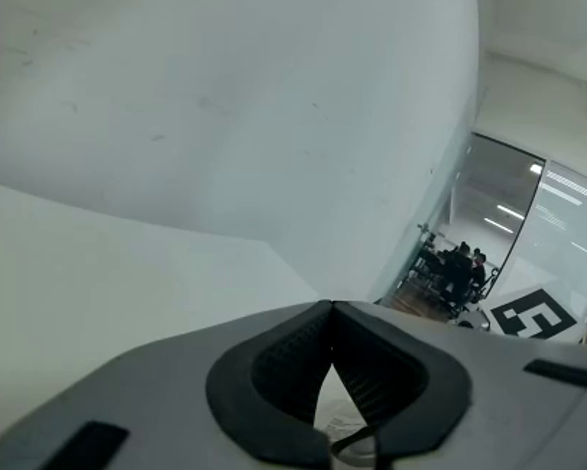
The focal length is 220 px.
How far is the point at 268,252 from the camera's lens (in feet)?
1.39

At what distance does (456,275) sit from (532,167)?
69.87 inches

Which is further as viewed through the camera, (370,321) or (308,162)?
(308,162)

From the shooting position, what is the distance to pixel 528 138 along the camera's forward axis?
53.54 inches

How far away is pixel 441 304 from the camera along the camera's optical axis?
109.83 inches

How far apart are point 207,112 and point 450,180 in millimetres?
2285

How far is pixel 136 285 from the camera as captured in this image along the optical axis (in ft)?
0.66

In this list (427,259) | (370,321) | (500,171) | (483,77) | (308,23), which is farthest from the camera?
(427,259)

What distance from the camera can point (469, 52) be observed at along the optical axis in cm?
87.4

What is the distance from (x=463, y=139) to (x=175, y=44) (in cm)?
241.2

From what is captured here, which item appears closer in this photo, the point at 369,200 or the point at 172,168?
the point at 172,168

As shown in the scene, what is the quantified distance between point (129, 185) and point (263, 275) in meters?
0.25

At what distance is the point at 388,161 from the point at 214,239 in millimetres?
753

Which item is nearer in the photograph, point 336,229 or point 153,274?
point 153,274

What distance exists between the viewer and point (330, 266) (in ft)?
3.08

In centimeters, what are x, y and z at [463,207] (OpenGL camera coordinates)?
(219.5, 28.6, -231.6)

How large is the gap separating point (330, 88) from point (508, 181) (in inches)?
105.85

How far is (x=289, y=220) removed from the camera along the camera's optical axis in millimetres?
597

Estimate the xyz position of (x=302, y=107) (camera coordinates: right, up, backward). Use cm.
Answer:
(1.4, 27.2, -42.0)

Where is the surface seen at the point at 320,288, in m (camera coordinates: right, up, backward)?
(0.116, -0.243, -0.988)

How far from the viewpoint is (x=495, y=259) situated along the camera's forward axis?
2070 mm

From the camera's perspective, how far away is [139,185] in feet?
1.03

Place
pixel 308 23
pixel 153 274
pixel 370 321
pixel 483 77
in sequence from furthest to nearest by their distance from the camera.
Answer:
1. pixel 483 77
2. pixel 308 23
3. pixel 153 274
4. pixel 370 321
